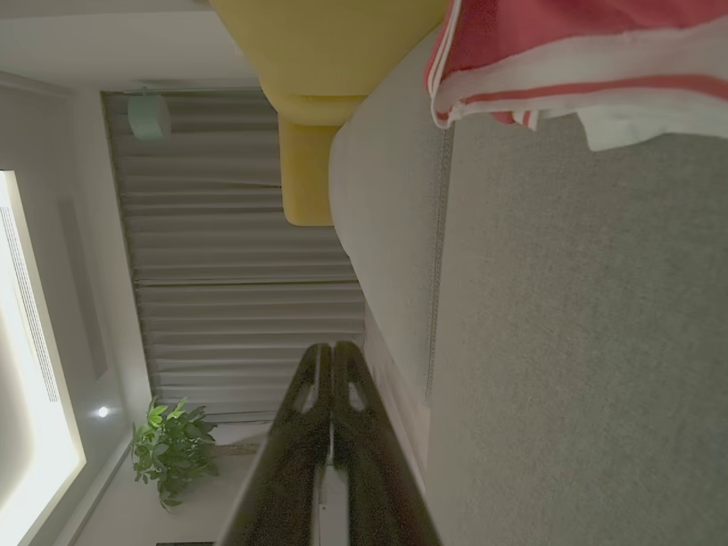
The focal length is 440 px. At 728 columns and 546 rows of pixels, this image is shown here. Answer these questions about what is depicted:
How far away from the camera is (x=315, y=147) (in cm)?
270.5

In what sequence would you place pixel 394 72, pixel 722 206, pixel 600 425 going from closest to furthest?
pixel 722 206, pixel 600 425, pixel 394 72

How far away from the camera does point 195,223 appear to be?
360.4cm

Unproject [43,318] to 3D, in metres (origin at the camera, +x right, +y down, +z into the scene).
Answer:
(-2.158, 0.294, 2.769)

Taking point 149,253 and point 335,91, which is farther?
point 149,253

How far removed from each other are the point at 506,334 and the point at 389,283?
49.7cm

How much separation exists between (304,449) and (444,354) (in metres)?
0.33

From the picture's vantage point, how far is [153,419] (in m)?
3.29

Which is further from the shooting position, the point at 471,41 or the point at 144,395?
the point at 144,395

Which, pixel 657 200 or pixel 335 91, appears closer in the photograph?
pixel 657 200

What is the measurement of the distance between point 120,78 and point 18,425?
2389 mm

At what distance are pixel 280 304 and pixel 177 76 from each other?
1.89m

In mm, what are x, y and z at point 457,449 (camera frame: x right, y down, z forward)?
(74, 140, 343)

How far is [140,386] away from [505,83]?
4.35m

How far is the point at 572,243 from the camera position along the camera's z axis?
208 mm

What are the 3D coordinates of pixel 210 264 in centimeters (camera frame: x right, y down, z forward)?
(-130.6, -7.3, 370.1)

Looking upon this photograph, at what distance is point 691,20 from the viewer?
0.387 ft

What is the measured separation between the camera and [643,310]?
165mm

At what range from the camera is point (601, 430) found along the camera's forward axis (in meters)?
0.18

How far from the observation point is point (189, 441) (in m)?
3.24

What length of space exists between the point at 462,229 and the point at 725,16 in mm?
252

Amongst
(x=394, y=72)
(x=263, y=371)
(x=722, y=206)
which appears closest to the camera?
(x=722, y=206)

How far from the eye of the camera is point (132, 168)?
344.8cm
